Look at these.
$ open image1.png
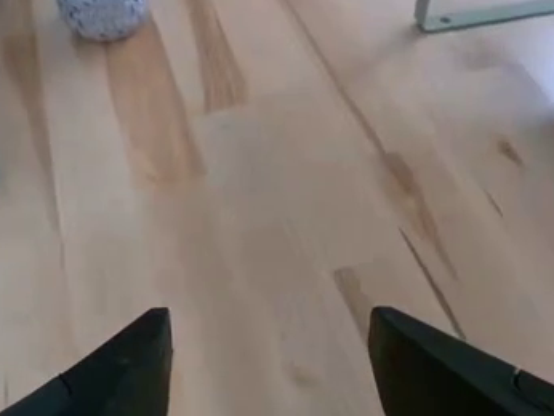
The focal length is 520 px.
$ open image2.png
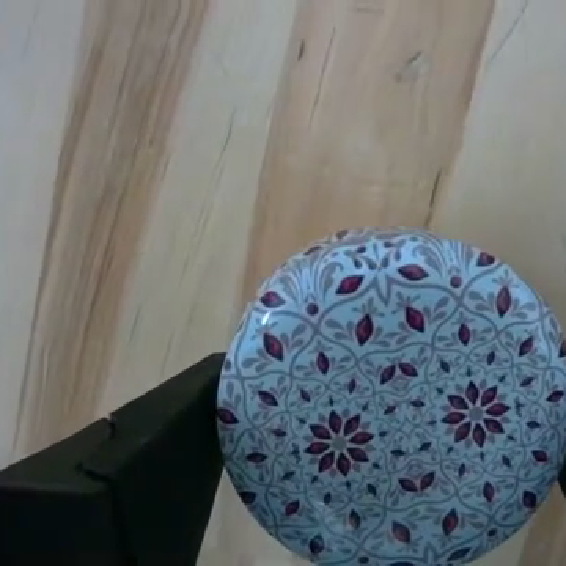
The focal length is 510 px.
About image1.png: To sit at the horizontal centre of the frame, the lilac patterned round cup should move right.
